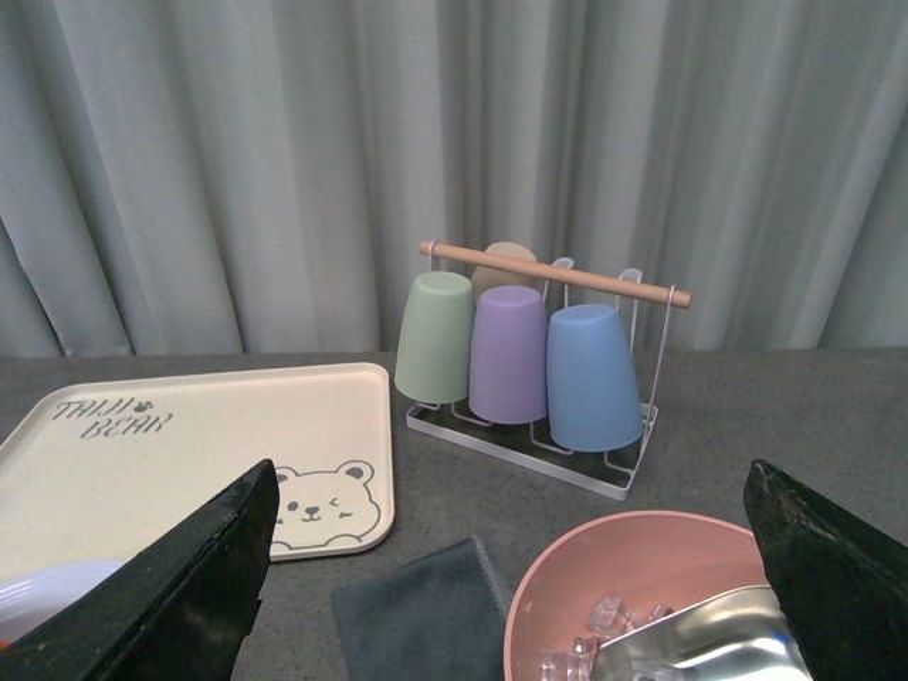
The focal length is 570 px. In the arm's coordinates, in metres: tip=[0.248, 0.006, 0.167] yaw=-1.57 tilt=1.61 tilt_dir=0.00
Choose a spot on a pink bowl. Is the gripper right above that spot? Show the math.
Pink bowl: at (653, 588)
Going straight down, the gripper lands: below the image
Gap right in the image ~ 0.111 m
Gap up in the image ~ 0.167 m
Image right, in the arm's axes = (cos(yaw), sin(yaw)) = (cos(-1.57), sin(-1.57)) = (0.001, -1.000)
Image up, in the arm's axes = (-sin(yaw), cos(yaw)) = (1.000, 0.001)
Move = gap right * image right + gap up * image up = 0.111 * (0.001, -1.000) + 0.167 * (1.000, 0.001) = (0.167, -0.111) m
Goal = tip + move = (0.248, 0.006) + (0.167, -0.111) = (0.415, -0.105) m
Distance to move = sqrt(0.167**2 + (-0.111)**2) = 0.201 m
Lined up (within 0.02 m)? 0.201 >= 0.02, so no
